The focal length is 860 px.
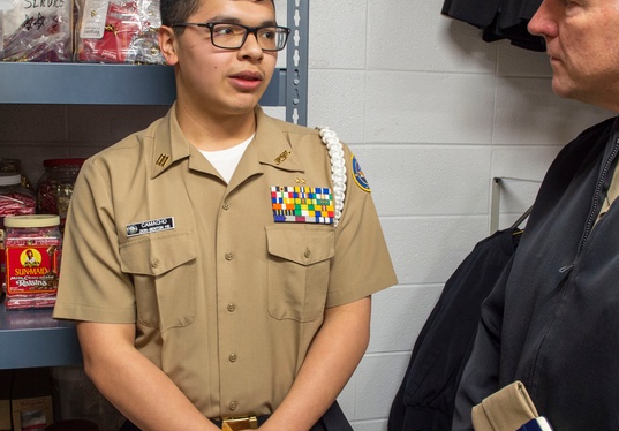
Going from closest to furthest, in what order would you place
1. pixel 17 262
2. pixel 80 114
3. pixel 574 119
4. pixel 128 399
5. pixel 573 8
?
pixel 573 8 < pixel 128 399 < pixel 17 262 < pixel 80 114 < pixel 574 119

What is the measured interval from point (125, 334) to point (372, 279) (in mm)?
485

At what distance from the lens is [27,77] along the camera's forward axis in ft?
5.46

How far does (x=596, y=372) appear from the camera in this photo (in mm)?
1101

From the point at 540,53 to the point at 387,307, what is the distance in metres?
0.90

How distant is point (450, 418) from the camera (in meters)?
2.32

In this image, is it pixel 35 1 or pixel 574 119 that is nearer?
pixel 35 1

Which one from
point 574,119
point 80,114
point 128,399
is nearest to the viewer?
point 128,399

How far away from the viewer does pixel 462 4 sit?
2366 mm

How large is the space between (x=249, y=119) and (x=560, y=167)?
605 millimetres

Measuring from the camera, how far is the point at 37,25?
1763 mm

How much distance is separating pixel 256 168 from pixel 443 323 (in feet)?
3.22

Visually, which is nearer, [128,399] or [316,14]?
[128,399]

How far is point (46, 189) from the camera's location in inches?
80.6

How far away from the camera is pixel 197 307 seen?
1.56 m

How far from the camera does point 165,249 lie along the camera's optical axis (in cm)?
154

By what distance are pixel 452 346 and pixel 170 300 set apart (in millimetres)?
1068

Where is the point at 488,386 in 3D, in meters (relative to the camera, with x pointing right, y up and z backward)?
(0.29, -0.28, -1.40)

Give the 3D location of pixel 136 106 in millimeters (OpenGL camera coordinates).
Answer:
(-461, 290, -2306)

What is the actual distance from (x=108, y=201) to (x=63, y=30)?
44 cm

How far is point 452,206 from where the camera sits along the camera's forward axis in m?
2.64

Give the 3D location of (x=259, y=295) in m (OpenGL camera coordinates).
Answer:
(-0.09, -0.15, -1.60)

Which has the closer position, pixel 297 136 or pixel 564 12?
pixel 564 12
